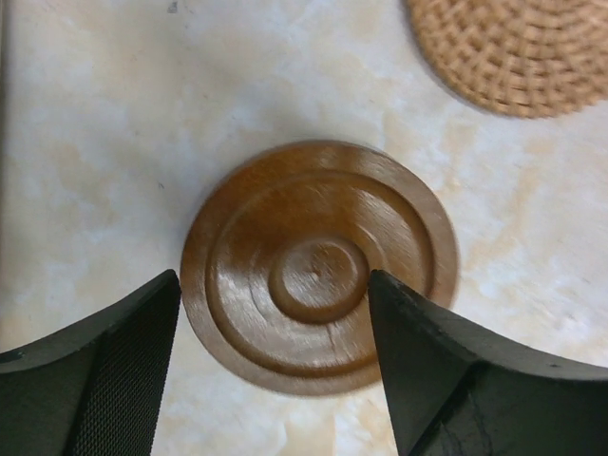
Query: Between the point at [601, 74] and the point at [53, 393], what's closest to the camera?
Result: the point at [53, 393]
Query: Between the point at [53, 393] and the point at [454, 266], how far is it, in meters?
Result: approximately 0.144 metres
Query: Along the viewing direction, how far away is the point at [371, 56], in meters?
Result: approximately 0.148 metres
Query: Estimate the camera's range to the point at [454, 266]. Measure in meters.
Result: approximately 0.166 metres
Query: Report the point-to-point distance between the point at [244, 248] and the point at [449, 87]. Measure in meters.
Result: approximately 0.096 metres
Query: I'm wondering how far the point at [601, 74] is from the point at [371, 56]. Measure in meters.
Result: approximately 0.081 metres
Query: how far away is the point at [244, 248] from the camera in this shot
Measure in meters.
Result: approximately 0.158 metres
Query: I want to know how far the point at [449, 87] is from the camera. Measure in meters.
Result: approximately 0.153 metres
